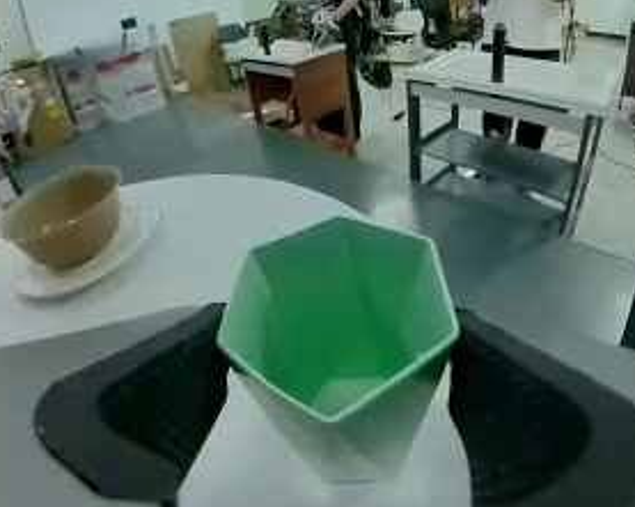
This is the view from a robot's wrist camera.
Measured from the camera, the bowl seen at (x=60, y=214) is 1 ft away.
Point (x=163, y=60) and point (x=494, y=10) differ in depth, and the closer of them is point (x=494, y=10).
From the lens, point (x=173, y=260) is about 1 ft away.
Of point (x=189, y=33) and point (x=72, y=8), the camera is farther from point (x=189, y=33).
Point (x=498, y=196) sits 5 ft from the camera.
The distance separating the bowl seen at (x=60, y=214) and point (x=498, y=196) is roughly 5 ft.
In camera coordinates, point (x=626, y=127) has a depth of 6 ft.
